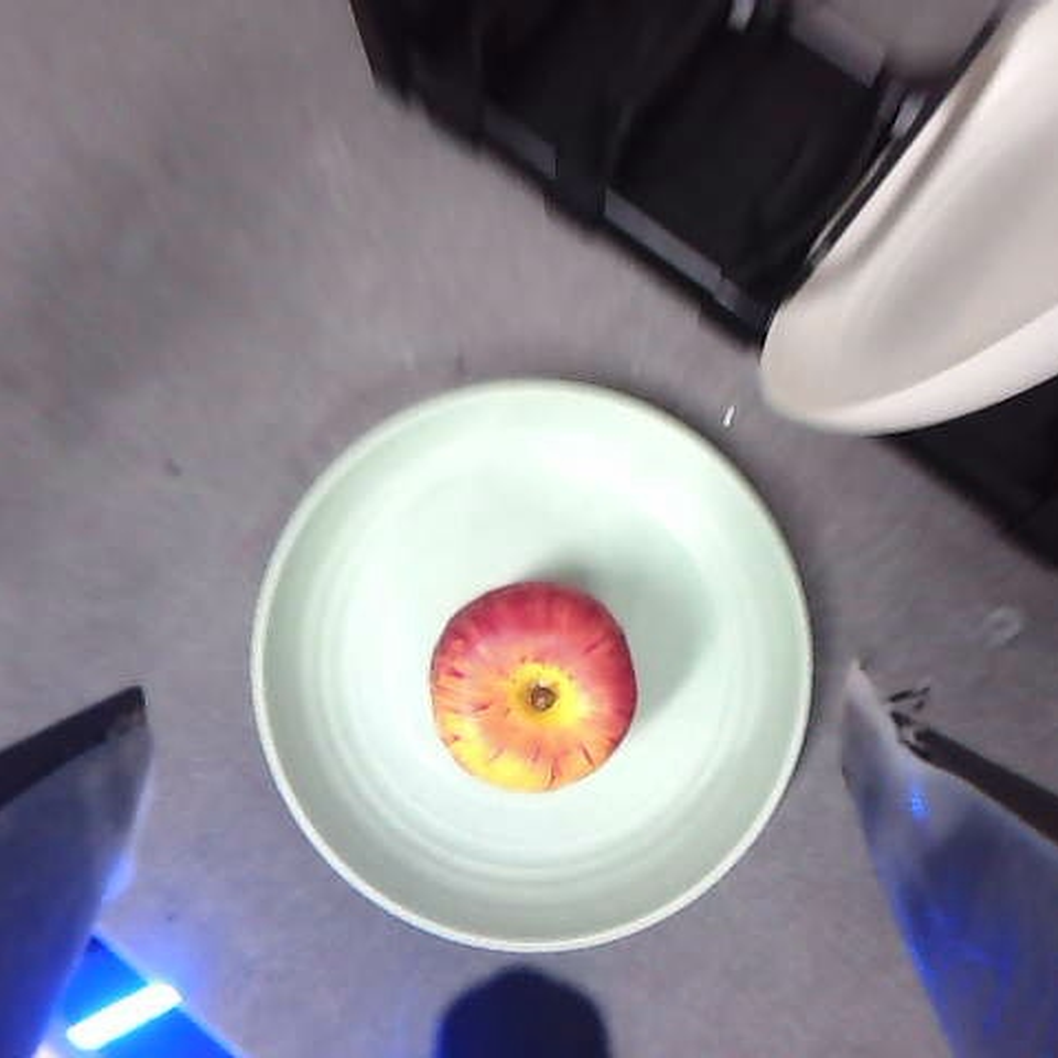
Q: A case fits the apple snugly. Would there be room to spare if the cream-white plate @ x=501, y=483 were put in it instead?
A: No
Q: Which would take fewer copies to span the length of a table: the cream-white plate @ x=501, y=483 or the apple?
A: The cream-white plate
